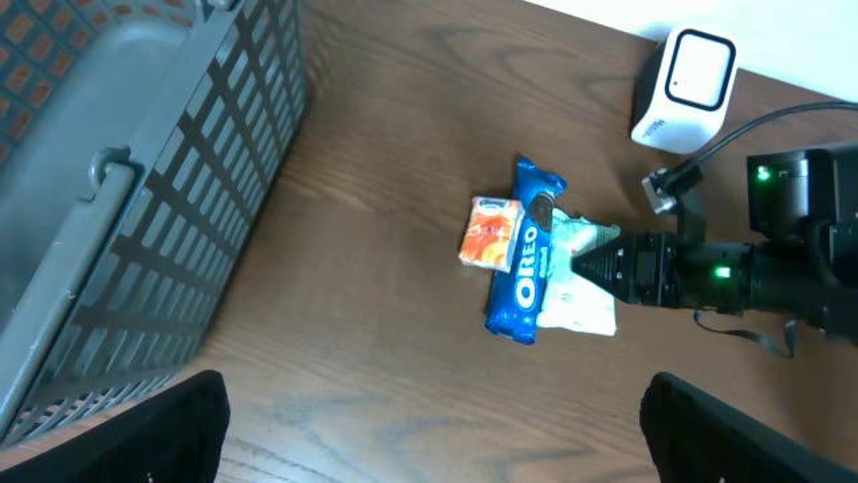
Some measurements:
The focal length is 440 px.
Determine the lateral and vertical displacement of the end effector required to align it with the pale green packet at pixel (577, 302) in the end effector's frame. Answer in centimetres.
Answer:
14.8 cm to the right and 17.8 cm down
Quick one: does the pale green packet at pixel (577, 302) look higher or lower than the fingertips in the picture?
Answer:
higher
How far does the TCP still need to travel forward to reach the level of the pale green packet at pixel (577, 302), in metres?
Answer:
0.300 m
